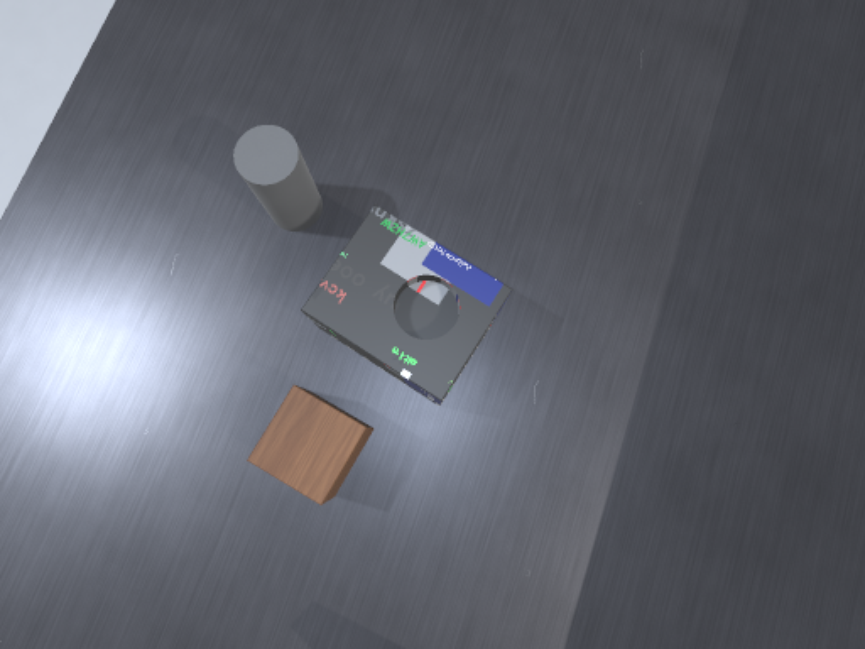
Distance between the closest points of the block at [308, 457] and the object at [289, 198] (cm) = 9.0
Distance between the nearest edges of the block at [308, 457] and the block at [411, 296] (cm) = 2.8
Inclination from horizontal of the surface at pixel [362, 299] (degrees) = 0
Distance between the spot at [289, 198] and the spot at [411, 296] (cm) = 7.7
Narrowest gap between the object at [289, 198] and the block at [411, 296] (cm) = 3.6
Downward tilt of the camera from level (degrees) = 79
